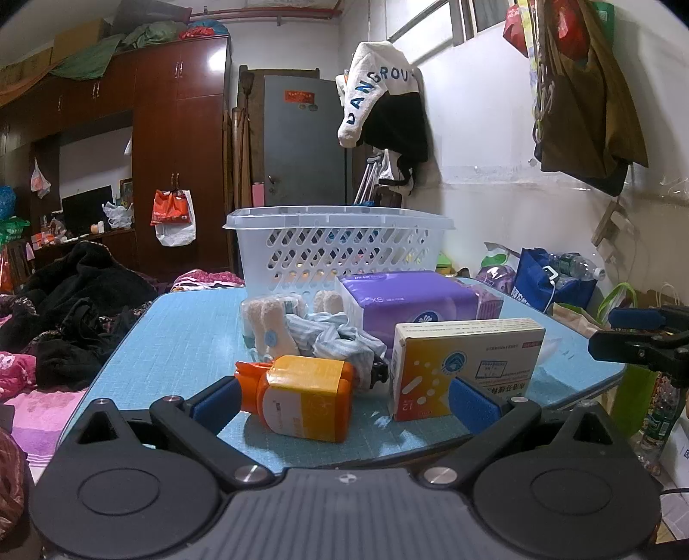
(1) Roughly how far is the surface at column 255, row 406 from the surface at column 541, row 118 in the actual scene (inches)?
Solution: Approximately 29.9 inches.
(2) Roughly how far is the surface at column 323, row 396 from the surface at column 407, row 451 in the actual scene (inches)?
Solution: Approximately 2.8 inches.
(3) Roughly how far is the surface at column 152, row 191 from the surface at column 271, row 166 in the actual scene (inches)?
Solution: Approximately 41.3 inches.
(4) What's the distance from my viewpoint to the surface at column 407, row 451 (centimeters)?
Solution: That's 19.8 centimeters.
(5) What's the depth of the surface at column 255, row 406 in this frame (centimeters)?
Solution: Somewhere near 20.8 centimeters.
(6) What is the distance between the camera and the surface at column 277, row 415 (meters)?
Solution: I'd say 0.200 meters.
